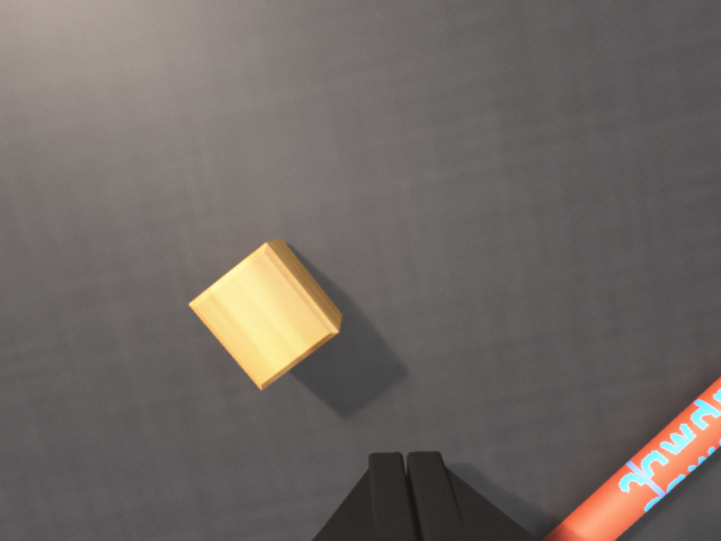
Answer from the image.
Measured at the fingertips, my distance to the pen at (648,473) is six centimetres.
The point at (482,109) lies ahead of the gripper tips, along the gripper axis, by one centimetre.
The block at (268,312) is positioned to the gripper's left.
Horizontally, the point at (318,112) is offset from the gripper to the left.
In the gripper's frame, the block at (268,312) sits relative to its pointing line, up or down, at four centimetres up.
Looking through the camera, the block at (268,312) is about eight centimetres away.
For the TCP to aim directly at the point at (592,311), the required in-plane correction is five centimetres to the right and four centimetres up.
